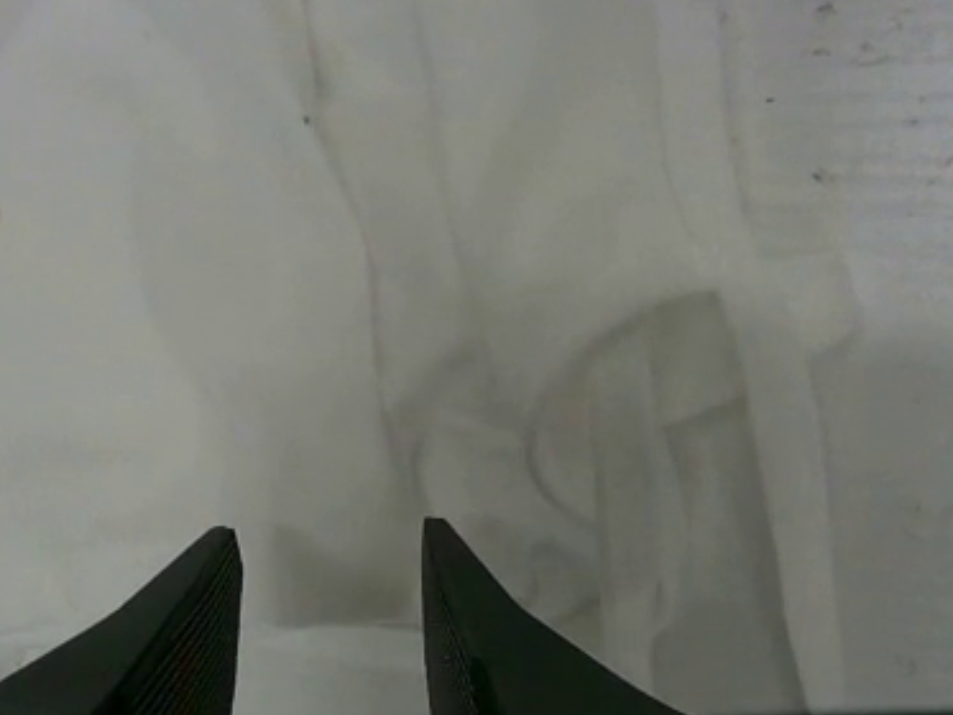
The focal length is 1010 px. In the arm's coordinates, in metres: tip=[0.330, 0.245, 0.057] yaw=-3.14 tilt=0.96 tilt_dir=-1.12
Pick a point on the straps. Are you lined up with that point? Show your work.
Straps: pixel (652, 432)
Where the gripper would land if lowered straight down: (440, 514)
Error right in the image ≈ 0.038 m
Error up in the image ≈ 0.015 m
Image right, in the arm's axes = (cos(yaw), sin(yaw)) = (cos(-3.14), sin(-3.14)) = (-1.000, -0.002)
Image up, in the arm's axes = (-sin(yaw), cos(yaw)) = (0.002, -1.000)
Move = error right · image right + error up · image up = 0.038 · (-1.000, -0.002) + 0.015 · (0.002, -1.000) = (-0.038, -0.015) m
New position = tip + move = (0.330, 0.245) + (-0.038, -0.015) = (0.292, 0.230) m
Length of the move = √((-0.038)² + (-0.015)²) = 0.041 m
Lined up (within 0.02 m)? 0.041 ≥ 0.02, so no
